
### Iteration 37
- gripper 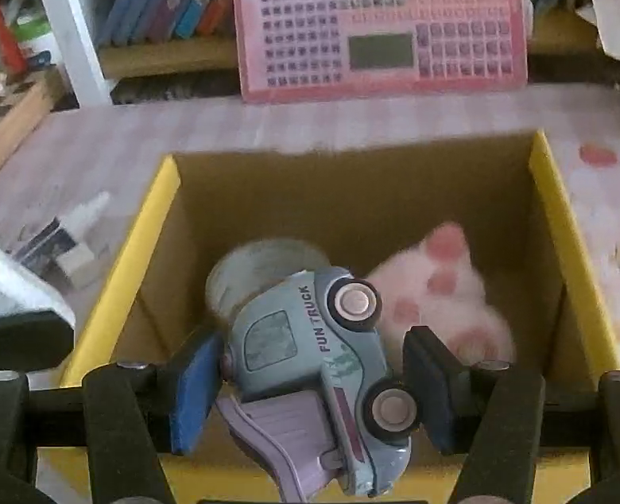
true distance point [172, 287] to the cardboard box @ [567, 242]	23.5 cm
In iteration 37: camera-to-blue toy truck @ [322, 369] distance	13.0 cm
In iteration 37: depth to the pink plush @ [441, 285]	32.1 cm

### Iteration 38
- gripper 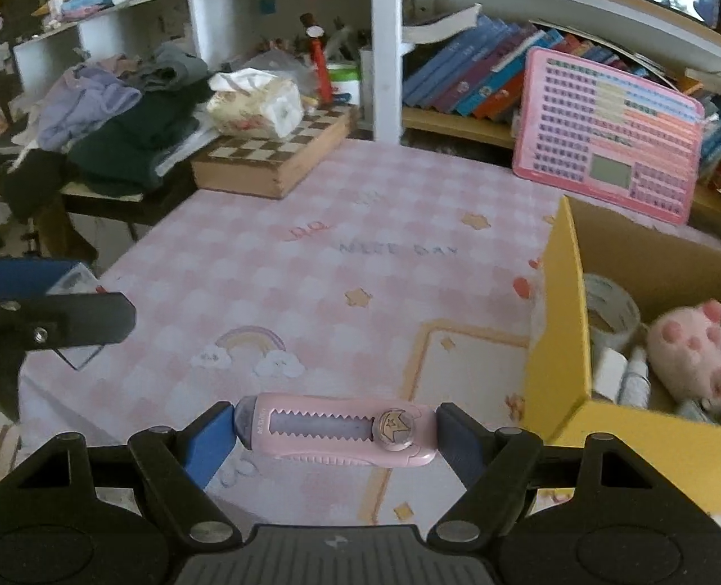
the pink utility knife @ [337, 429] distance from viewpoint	12.7 cm
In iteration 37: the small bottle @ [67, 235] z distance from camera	46.2 cm
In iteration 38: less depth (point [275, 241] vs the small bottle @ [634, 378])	the small bottle @ [634, 378]
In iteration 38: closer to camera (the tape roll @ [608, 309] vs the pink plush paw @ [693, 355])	the pink plush paw
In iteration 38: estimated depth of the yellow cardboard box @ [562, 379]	23.2 cm
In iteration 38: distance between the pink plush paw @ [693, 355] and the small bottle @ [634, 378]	6.2 cm
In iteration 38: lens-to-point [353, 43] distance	72.8 cm
